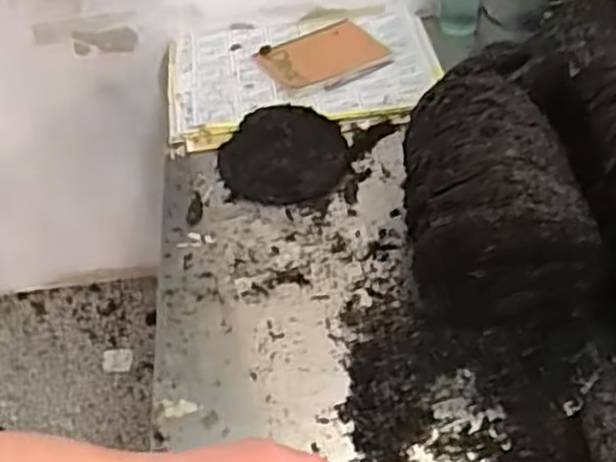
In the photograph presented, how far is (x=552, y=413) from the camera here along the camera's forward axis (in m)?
0.771

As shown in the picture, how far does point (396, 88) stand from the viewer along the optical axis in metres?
1.202

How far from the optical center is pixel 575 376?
31.68 inches

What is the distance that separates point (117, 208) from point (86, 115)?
10.00 inches

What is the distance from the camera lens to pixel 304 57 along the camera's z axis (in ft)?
4.125

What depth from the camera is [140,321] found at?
1.694 m

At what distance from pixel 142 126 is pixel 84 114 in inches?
4.46

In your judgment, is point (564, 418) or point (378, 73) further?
point (378, 73)

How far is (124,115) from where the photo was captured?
1461mm

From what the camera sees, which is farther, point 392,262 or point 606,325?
point 392,262

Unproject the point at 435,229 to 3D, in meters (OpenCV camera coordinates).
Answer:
(0.136, -0.002, 0.756)

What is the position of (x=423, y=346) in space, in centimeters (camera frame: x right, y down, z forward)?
(13.7, 13.7, 84.8)

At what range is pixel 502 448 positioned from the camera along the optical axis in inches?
29.69

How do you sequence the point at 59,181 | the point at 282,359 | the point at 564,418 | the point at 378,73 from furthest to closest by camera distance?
1. the point at 59,181
2. the point at 378,73
3. the point at 282,359
4. the point at 564,418

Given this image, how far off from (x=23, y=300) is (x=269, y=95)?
92.3 centimetres

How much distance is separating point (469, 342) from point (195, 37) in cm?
78.5

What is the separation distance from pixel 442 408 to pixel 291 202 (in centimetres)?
37.9

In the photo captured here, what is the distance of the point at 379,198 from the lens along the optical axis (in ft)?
3.404

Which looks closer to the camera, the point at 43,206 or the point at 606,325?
the point at 606,325

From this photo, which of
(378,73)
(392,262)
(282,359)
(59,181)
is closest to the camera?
(282,359)

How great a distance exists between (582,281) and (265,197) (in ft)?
1.511

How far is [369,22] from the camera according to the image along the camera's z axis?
1339mm

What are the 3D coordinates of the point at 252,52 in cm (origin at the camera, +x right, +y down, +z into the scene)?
(-9.9, -32.0, 130.1)
